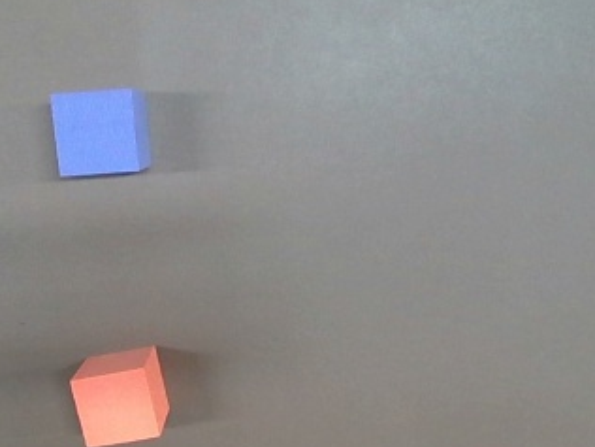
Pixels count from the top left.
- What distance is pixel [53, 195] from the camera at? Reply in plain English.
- In this image, the depth of pixel [53, 195] is roughly 59.7 centimeters.
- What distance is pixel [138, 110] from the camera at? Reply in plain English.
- In this image, the depth of pixel [138, 110] is roughly 54.8 centimeters.
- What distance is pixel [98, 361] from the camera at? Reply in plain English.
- In this image, the depth of pixel [98, 361] is roughly 60.3 centimeters.
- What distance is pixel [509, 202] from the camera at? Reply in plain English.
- In this image, the depth of pixel [509, 202] is roughly 61.7 centimeters.
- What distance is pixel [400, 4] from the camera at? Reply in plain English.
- In this image, the depth of pixel [400, 4] is roughly 58.9 centimeters.
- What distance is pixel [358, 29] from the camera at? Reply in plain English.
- In this image, the depth of pixel [358, 29] is roughly 59.0 centimeters.
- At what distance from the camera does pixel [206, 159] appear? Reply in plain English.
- In this image, the depth of pixel [206, 159] is roughly 59.9 centimeters.
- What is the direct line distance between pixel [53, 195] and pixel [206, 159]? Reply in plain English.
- The straight-line distance between pixel [53, 195] and pixel [206, 159] is 13.1 centimeters.
